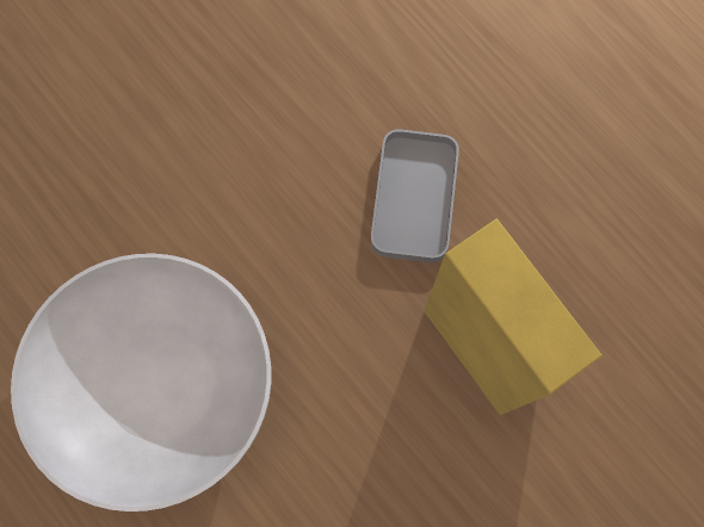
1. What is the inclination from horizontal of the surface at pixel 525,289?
About 0 deg.
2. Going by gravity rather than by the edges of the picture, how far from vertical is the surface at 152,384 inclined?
About 90 deg.
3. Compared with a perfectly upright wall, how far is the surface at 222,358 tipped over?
About 62 deg.
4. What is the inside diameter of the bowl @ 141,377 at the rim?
About 16 centimetres.
